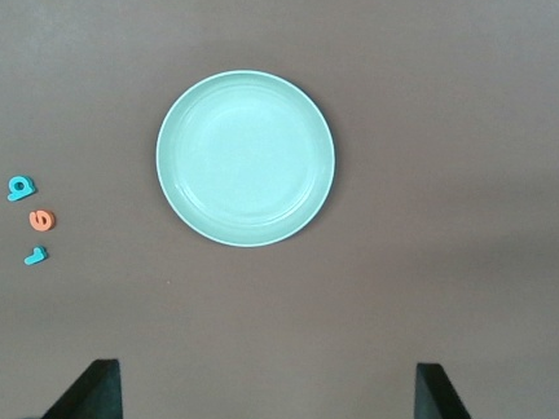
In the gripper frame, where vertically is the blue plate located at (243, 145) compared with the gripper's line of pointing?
up by 0.065 metres
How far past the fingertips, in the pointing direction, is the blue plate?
0.420 metres
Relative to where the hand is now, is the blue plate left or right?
left
